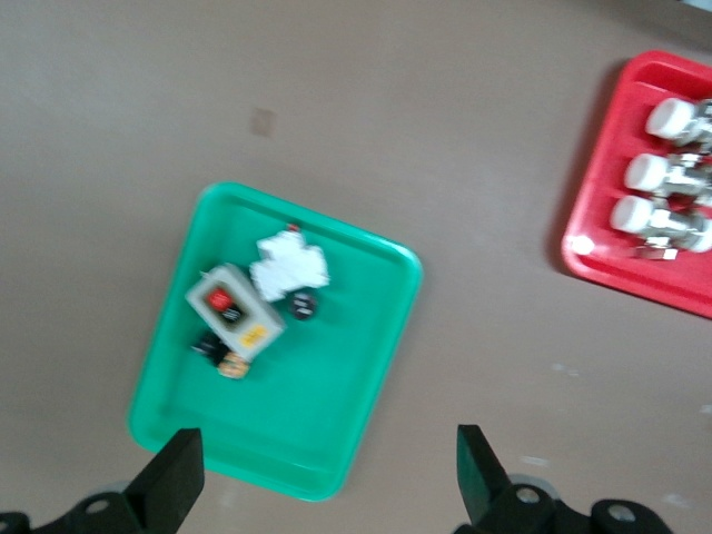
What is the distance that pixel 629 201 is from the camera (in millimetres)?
492

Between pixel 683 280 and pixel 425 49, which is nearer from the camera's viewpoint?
pixel 425 49

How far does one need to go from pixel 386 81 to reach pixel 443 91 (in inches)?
2.62

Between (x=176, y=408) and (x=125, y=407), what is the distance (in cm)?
6.4

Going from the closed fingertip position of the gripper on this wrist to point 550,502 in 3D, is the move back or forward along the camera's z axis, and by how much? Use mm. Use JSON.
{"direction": "back", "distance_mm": 63}

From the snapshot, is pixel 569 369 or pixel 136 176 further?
pixel 569 369

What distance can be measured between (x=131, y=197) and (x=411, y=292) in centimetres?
34.2

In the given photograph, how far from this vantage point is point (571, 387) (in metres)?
0.546

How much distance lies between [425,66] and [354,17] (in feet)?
0.317

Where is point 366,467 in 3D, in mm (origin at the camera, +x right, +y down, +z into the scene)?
(9, 251, 550)

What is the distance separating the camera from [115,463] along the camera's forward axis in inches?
21.16

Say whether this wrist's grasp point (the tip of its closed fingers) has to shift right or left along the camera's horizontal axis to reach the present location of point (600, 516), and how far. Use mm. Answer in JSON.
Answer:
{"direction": "right", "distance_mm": 64}

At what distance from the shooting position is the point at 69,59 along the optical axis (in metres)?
0.478

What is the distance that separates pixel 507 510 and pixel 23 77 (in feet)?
2.038

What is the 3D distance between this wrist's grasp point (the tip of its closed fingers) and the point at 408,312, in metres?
0.369

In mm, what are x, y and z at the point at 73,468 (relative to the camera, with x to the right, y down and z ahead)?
(-359, 248, 537)

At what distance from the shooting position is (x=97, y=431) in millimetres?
532

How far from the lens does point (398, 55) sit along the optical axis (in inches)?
19.25

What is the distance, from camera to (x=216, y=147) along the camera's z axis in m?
0.495

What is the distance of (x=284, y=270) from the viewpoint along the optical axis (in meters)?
0.481

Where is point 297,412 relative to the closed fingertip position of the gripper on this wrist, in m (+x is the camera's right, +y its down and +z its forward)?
(-0.066, 0.112, 0.369)

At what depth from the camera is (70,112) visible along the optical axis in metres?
0.485

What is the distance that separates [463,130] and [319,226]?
20.2 cm

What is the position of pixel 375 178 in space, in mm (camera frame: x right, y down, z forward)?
(19, -109, 505)
